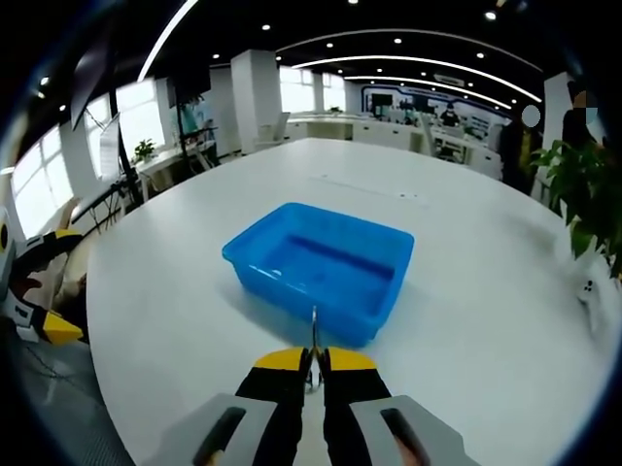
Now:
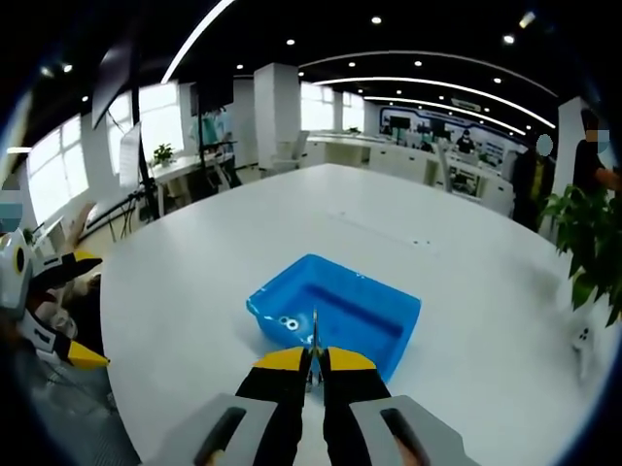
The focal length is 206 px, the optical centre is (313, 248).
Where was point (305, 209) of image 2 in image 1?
[287, 175]
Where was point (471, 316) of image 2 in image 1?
[470, 262]
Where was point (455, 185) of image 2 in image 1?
[441, 157]
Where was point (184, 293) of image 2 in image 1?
[165, 262]
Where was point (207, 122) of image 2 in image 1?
[186, 112]
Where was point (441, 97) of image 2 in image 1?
[423, 73]
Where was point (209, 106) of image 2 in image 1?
[187, 97]
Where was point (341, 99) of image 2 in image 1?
[321, 80]
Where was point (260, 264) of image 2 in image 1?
[242, 225]
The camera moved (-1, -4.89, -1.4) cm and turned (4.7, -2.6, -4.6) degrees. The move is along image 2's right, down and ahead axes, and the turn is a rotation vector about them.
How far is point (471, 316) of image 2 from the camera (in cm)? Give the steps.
Same point in image 1: (470, 262)
Lens distortion: too large to triangulate
Estimated depth ≈ 23.8 cm
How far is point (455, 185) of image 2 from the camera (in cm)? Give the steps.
Same point in image 1: (441, 157)
Lens distortion: too large to triangulate
Estimated depth ≈ 344.1 cm
